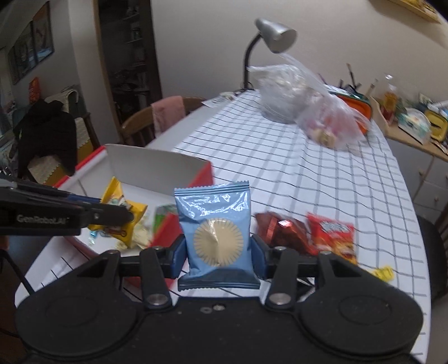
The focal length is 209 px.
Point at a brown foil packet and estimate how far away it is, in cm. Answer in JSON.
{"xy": [283, 231], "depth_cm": 28.8}
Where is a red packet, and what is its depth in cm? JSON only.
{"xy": [332, 238], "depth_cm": 29.7}
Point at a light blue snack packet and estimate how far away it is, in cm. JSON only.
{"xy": [215, 229], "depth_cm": 13.5}
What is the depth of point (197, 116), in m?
0.788
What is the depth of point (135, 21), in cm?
211.7
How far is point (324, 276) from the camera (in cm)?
6.8
